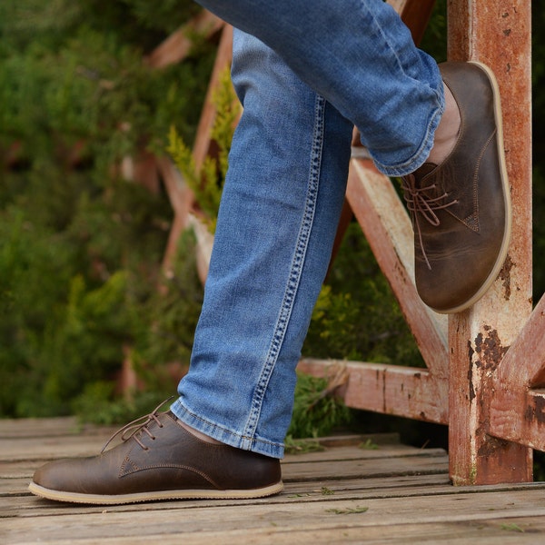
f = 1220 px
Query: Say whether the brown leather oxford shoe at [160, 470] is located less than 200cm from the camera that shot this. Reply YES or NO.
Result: YES.
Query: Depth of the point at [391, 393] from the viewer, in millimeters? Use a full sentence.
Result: From the lens, the point at [391, 393] is about 1741mm away.
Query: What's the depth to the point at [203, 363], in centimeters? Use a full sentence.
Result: The distance from the camera to the point at [203, 363] is 141.9cm.
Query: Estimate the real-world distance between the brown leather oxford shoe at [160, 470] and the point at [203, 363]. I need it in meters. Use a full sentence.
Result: A straight line from the brown leather oxford shoe at [160, 470] to the point at [203, 363] would be 0.133m long.
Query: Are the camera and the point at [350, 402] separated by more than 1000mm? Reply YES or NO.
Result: YES.
